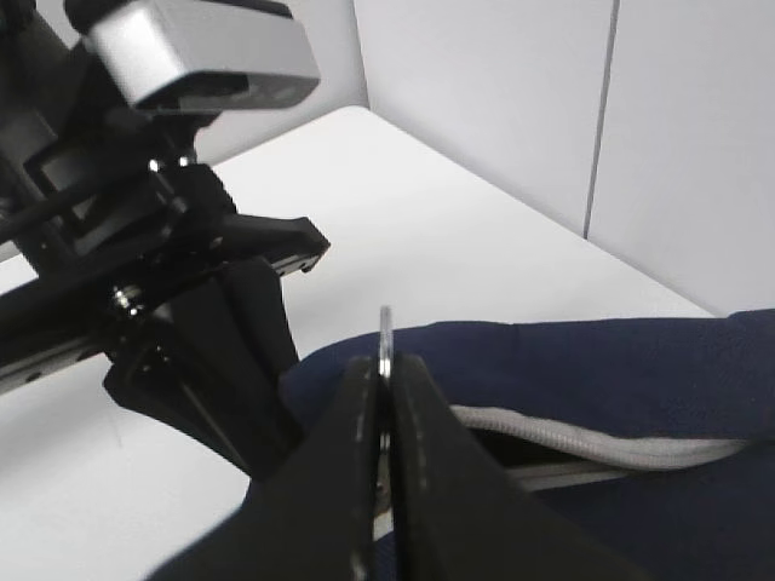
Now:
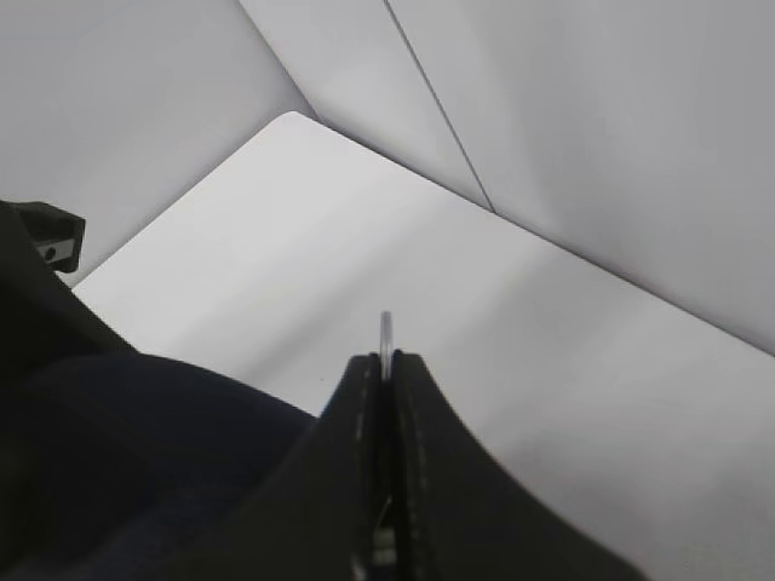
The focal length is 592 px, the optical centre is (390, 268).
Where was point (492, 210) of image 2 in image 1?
[583, 234]
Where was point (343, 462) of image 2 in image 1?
on the gripper
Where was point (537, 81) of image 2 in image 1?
[723, 164]
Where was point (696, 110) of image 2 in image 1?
out of view
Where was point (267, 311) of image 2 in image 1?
[383, 268]
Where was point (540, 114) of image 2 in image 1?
[708, 183]
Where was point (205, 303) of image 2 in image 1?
hidden
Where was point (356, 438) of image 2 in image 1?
on the gripper
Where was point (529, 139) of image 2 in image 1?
[680, 195]
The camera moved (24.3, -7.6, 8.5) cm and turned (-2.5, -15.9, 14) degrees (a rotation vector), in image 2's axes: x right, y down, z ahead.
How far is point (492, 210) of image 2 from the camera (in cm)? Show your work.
Same point in image 1: (583, 234)
Lens distortion: small
With the camera's turn undone = (583, 234) rotated by (2.5, 15.9, -14) degrees = (768, 127)
Shift in x = 768 - 492 = 276 px
Pixels from centre = 768 - 390 = 378 px
Depth = (focal length * move right - pixels from centre * move ahead) / shift = (592 * 24.3 - 378 * 8.5) / 276 = (14385.6 - 3213) / 276 = 11172.6 / 276 = 40.5 cm
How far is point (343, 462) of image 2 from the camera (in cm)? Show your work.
Same point in image 1: it moves with the camera, so can't triangulate
Depth: about 7.9 cm
